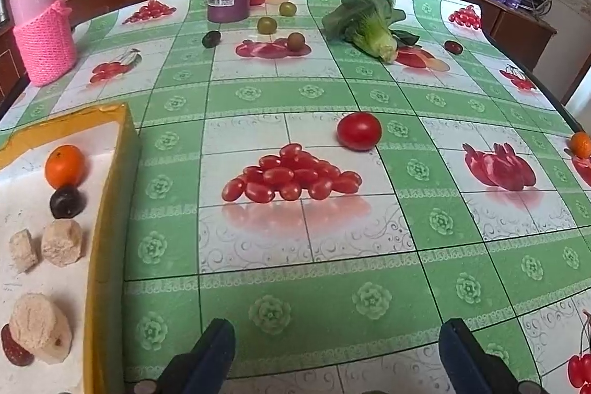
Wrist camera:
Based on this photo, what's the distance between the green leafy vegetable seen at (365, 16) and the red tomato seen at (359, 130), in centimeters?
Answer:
20.6
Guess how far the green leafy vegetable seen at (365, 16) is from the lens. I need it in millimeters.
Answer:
315
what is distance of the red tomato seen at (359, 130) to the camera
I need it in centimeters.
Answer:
22.3
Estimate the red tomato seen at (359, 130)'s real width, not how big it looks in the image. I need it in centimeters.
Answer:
3.3
